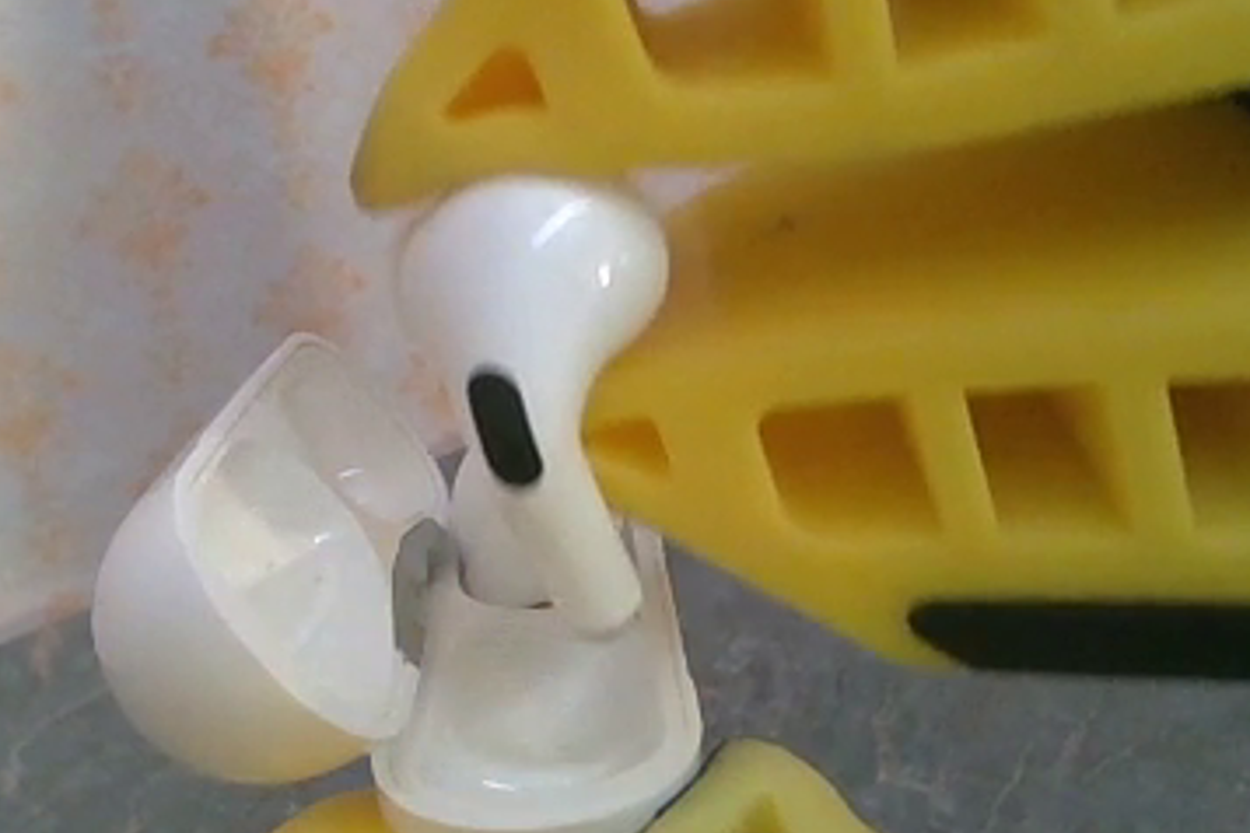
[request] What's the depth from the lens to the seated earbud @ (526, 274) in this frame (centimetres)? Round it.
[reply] 8
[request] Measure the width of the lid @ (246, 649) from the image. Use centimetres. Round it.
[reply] 2
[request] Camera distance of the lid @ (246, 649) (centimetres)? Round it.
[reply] 8
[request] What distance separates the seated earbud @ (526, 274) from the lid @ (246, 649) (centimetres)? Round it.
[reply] 3
